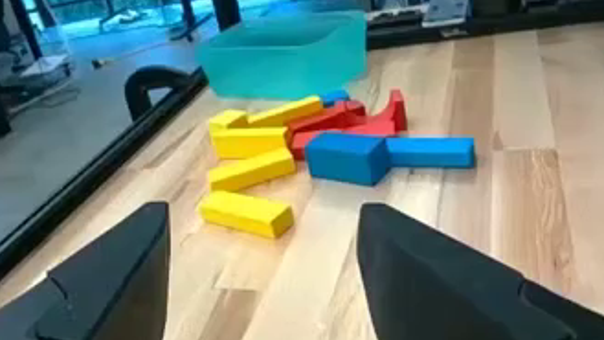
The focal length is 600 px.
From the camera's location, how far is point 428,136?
538 mm

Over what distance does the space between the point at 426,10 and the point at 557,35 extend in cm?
18.6

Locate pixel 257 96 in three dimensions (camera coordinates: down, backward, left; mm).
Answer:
(-88, -708, 55)

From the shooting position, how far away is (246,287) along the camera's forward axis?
0.40 m

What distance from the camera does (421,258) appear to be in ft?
0.28

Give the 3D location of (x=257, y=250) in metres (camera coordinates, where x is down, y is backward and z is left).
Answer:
(0.057, -0.431, 0.033)

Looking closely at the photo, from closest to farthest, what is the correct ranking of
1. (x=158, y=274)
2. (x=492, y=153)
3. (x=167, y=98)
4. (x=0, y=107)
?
(x=158, y=274)
(x=492, y=153)
(x=167, y=98)
(x=0, y=107)

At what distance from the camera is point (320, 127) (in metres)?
0.57

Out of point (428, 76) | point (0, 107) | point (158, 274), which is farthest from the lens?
point (0, 107)

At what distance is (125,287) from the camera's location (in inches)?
2.79

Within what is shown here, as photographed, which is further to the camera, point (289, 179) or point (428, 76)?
point (428, 76)

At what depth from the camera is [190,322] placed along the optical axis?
1.234 ft

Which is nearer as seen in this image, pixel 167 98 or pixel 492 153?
pixel 492 153

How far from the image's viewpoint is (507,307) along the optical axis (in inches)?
2.83

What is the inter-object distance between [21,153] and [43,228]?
2934mm

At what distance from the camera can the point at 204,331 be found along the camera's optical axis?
0.36m

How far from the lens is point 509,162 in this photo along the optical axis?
1.555 ft

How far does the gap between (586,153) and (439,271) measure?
0.43 meters

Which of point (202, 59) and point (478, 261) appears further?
point (202, 59)

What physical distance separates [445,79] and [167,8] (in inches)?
166.28

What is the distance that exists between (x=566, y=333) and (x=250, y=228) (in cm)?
39.0

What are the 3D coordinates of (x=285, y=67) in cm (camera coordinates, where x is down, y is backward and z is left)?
(-11.6, -67.0, 2.1)

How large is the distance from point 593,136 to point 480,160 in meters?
0.09
